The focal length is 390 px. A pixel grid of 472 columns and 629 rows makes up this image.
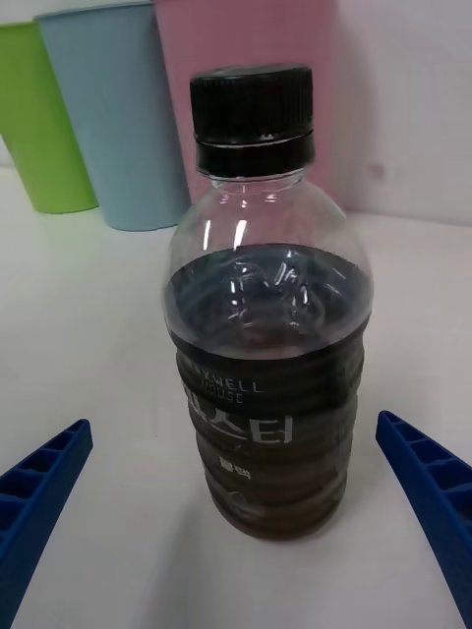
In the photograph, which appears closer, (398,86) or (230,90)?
(230,90)

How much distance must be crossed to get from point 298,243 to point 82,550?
0.177 m

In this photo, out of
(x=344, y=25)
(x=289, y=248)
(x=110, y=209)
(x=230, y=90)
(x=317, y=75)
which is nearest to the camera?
(x=230, y=90)

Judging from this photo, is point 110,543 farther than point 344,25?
No

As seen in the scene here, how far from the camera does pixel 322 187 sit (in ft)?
1.308

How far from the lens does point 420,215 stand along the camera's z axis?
1.422 ft

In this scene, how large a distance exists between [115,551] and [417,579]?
135 millimetres

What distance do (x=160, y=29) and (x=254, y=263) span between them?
31.2 centimetres

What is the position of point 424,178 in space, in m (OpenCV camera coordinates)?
(0.207, -0.150, 0.412)

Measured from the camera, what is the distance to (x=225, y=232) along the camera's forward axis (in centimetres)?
10.8

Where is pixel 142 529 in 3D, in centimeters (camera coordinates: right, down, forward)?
(-4.4, 10.4, 18.9)

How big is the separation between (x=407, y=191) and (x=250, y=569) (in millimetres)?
407

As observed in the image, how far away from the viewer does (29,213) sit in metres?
0.585

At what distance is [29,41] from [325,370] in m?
0.520

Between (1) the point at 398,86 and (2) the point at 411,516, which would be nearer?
(2) the point at 411,516

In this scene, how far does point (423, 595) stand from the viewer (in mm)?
156

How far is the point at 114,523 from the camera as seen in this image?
19.2 centimetres

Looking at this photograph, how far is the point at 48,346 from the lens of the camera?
314mm

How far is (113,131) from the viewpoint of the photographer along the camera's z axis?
0.410 m

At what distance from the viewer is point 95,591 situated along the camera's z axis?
169 millimetres

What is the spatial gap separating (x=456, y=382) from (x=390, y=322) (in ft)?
0.225

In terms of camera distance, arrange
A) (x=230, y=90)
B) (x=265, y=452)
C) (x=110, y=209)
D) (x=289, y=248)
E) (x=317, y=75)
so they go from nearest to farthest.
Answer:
(x=230, y=90) → (x=289, y=248) → (x=265, y=452) → (x=317, y=75) → (x=110, y=209)

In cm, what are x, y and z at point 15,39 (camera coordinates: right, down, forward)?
(-24.4, -31.3, 43.0)
